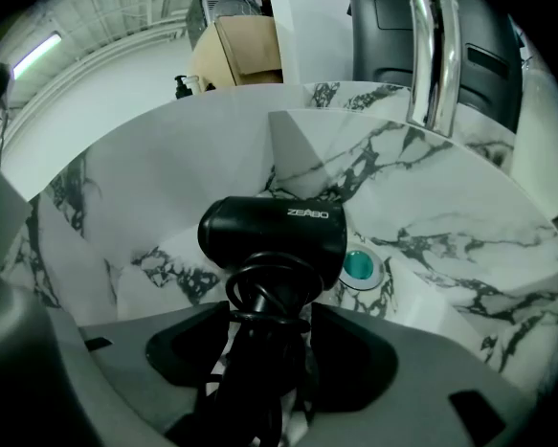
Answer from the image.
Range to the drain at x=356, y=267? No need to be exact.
Around 14 centimetres
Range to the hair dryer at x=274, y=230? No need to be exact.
Around 9 centimetres
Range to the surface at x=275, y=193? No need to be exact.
Around 26 centimetres
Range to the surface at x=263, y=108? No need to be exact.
Around 18 centimetres
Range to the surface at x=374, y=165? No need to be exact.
Around 12 centimetres
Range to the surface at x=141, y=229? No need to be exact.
Around 15 centimetres
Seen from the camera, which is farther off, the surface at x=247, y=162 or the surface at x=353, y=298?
The surface at x=247, y=162
